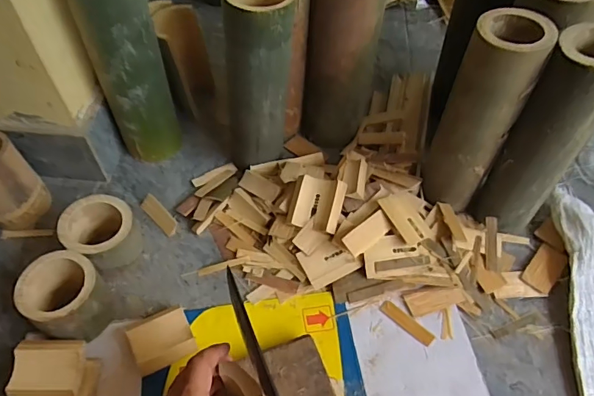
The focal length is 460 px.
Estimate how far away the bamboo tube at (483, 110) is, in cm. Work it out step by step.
Edges: (529, 10), (427, 200)
Actual size ≈ 26.7 cm
Size in pixels = √((529 − 427)² + (200 − 10)²) = 216 px
Distance = focal length × actual size ÷ size in pixels = 460 × 26.7 ÷ 216 = 56.9 cm
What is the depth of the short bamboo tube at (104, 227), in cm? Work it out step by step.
Edges: (55, 232), (139, 232)
Actual size ≈ 11.1 cm
Size in pixels = 139 − 55 = 84 px
Distance = focal length × actual size ÷ size in pixels = 460 × 11.1 ÷ 84 = 60.8 cm
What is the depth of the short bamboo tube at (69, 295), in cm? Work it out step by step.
Edges: (12, 295), (110, 295)
Actual size ≈ 11.9 cm
Size in pixels = 110 − 12 = 98 px
Distance = focal length × actual size ÷ size in pixels = 460 × 11.9 ÷ 98 = 55.9 cm
